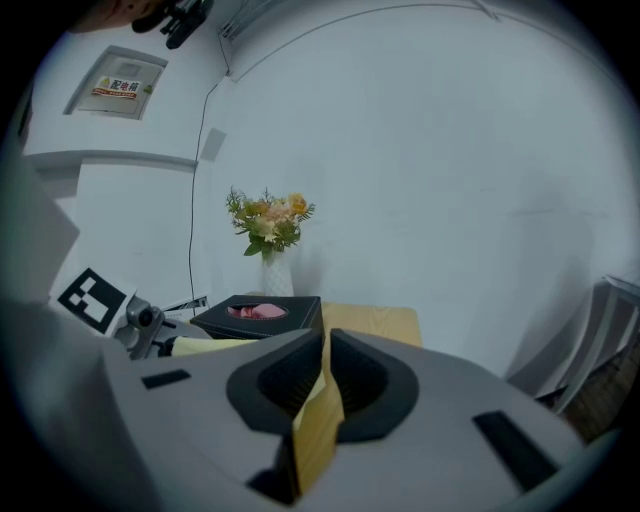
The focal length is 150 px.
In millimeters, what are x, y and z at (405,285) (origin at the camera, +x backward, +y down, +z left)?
(-406, 89, -238)

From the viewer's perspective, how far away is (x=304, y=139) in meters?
0.477

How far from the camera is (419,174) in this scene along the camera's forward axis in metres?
0.347

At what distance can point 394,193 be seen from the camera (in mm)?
386

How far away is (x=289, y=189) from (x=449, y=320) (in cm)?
69.6

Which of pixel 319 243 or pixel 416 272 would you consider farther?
pixel 319 243

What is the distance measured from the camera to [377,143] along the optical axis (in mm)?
380

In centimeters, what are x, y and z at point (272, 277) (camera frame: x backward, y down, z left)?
(-34.5, 5.3, 12.2)

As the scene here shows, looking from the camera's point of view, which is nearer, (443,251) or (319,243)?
(443,251)

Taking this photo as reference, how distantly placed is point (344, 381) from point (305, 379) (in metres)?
0.025

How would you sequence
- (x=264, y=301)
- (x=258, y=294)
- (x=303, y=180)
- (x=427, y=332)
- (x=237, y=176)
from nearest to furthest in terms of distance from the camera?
(x=264, y=301), (x=427, y=332), (x=303, y=180), (x=258, y=294), (x=237, y=176)

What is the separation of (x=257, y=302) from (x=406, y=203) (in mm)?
437

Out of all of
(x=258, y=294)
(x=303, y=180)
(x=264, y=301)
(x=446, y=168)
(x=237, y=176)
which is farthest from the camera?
(x=237, y=176)

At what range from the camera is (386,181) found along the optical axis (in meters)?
0.390

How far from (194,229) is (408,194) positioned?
104.6 cm

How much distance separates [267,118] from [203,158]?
18.92 inches

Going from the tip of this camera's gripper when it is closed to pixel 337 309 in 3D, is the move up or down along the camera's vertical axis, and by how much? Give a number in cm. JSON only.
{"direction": "down", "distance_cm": 9.7}

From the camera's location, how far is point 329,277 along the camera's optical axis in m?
0.506

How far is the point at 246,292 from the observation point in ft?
2.346

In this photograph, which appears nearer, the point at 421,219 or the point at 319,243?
the point at 421,219

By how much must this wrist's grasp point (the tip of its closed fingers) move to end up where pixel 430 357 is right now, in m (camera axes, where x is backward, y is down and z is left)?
(0.053, -0.005, -0.057)

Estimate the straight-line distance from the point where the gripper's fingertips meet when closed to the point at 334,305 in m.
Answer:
0.334

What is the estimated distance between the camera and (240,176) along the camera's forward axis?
2.085 feet

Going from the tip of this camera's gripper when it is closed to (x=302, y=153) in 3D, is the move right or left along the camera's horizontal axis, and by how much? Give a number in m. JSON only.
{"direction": "left", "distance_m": 0.072}

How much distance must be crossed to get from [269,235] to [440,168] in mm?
474

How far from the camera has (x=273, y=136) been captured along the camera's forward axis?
53.3cm

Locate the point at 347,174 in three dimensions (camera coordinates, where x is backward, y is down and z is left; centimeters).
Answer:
(-43.5, -25.1, -7.3)
